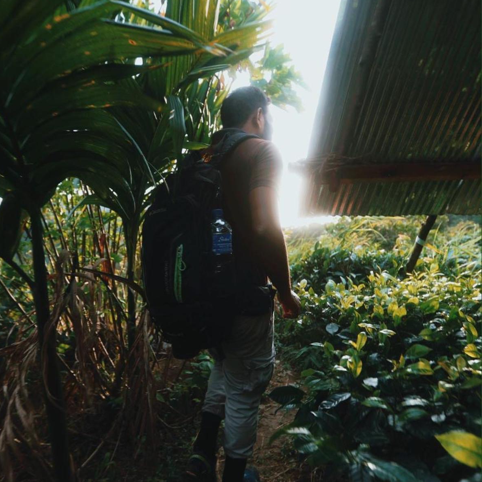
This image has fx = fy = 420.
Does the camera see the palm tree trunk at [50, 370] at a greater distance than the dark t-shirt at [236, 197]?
No.

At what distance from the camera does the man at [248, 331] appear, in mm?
Roughly 1715 mm.

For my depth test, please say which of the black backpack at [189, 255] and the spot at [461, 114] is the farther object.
The spot at [461, 114].

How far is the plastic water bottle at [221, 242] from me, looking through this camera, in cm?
Roughly 153.2 cm.

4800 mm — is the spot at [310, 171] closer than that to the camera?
Yes.

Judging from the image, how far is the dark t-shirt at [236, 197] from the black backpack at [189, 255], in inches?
Roughly 13.7 in.

